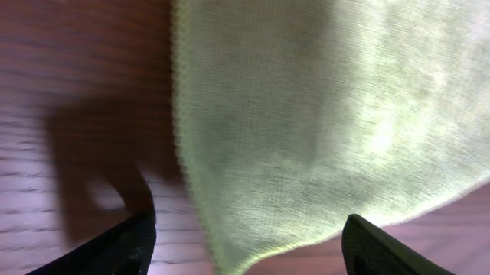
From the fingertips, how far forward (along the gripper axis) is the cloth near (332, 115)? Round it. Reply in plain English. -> For the fingertips to be even with the cloth near (332, 115), the arm must advance 0.04m.
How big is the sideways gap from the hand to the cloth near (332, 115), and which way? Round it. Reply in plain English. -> With respect to the gripper tips, the lateral displacement of the cloth near (332, 115) is 0.04m to the right.
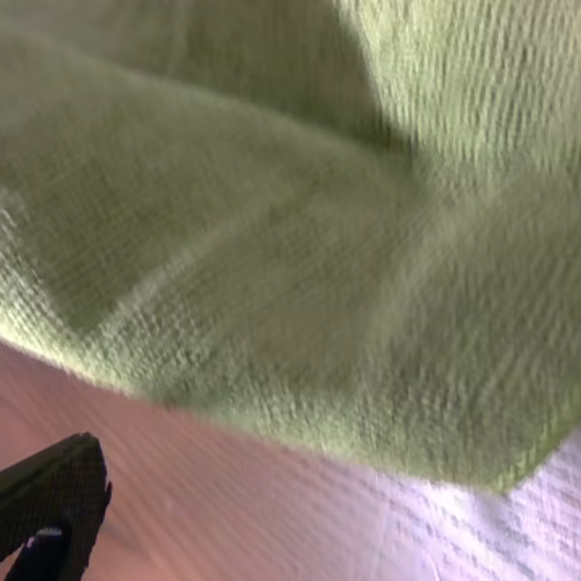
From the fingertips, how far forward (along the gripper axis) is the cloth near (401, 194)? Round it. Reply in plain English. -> For the fingertips to be even with the cloth near (401, 194), the arm must advance 0.04m.
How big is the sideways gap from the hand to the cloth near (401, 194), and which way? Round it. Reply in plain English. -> With respect to the gripper tips, the lateral displacement of the cloth near (401, 194) is 0.01m to the right.
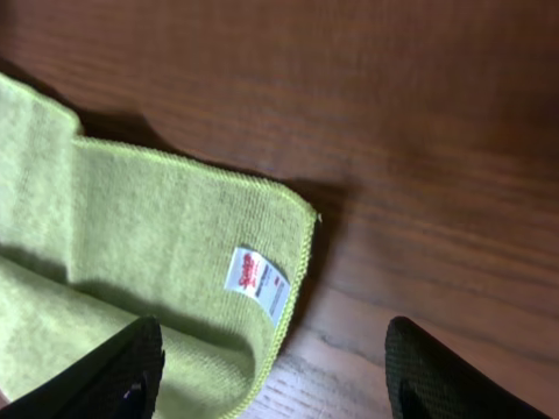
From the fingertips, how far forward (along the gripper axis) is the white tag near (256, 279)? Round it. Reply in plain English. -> For the fingertips to be even with the white tag near (256, 279), the arm must advance 0.08m.
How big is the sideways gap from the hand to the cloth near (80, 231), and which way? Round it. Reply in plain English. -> With respect to the gripper tips, the lateral displacement of the cloth near (80, 231) is 0.11m to the left.
